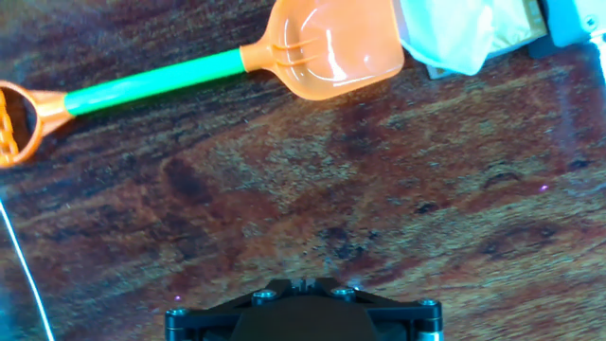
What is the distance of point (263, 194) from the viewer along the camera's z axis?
41.2 cm

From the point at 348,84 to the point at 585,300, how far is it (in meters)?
0.305

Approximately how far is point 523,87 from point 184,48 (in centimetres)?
32.5

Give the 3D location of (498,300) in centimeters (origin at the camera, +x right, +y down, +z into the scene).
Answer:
(18.4, 11.9, 41.2)

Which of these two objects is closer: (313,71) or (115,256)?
(313,71)

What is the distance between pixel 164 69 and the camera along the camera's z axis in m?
0.388

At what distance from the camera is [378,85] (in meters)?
0.409

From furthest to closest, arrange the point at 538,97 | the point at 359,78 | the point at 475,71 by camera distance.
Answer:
the point at 538,97 → the point at 359,78 → the point at 475,71

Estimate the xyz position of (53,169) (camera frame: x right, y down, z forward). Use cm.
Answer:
(-24.5, -0.7, 41.6)

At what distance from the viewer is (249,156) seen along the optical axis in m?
0.412

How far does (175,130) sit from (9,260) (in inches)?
8.20

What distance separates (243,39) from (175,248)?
21.2 cm

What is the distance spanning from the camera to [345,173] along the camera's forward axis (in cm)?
41.2

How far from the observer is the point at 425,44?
36.1cm

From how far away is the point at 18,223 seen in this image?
1.370 ft

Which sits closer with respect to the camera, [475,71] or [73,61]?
[475,71]

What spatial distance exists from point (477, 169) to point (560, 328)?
0.564 ft

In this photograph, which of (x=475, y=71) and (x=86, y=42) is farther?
(x=86, y=42)

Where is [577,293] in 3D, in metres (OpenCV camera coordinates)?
(0.258, 0.111, 0.409)

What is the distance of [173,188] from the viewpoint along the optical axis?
0.414 meters

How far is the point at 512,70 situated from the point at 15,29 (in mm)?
479

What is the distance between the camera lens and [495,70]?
407mm

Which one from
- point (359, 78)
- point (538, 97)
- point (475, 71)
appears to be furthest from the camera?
point (538, 97)
